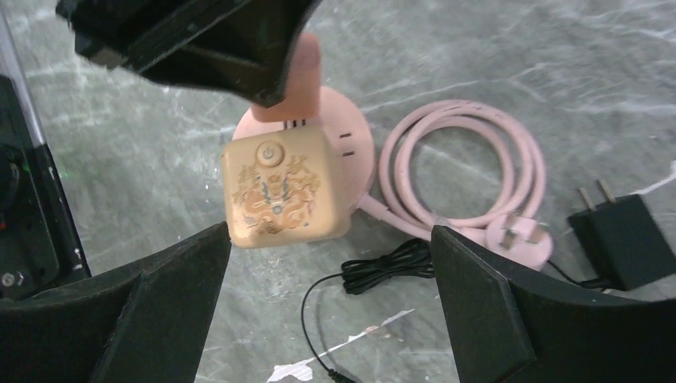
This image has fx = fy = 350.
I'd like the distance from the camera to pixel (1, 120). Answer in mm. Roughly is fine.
About 300 mm
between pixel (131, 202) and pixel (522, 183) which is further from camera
Pixel (131, 202)
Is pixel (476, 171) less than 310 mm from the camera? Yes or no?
Yes
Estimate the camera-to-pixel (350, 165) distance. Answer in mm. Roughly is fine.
About 233 mm
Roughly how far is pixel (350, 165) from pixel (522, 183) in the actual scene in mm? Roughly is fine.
About 119 mm
